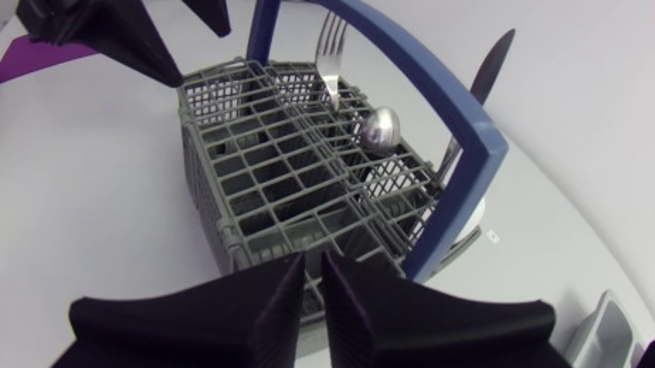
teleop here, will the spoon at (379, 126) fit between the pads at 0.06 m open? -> yes
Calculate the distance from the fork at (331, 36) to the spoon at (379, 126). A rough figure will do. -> 0.08 m
